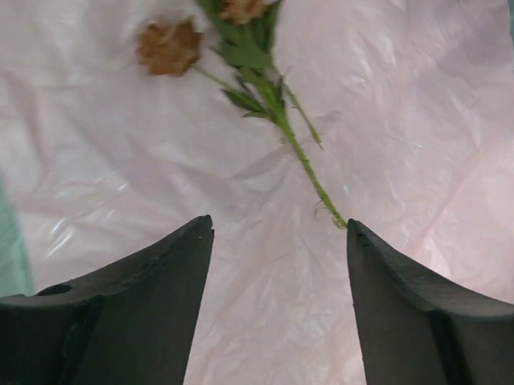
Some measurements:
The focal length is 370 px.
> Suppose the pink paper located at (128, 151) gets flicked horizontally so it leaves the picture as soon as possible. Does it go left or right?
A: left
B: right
A: left
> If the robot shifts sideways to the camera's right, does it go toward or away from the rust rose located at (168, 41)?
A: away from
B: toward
A: away from
